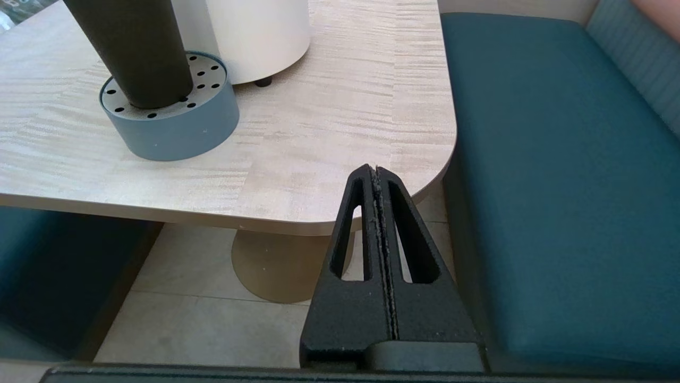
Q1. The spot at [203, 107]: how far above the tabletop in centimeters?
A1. Its height is 4.6cm.

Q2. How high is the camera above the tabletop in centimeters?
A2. The camera is at 23.5cm.

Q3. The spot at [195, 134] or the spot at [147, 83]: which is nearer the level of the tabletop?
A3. The spot at [195, 134] is lower.

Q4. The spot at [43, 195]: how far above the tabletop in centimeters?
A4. It's 0.0cm up.

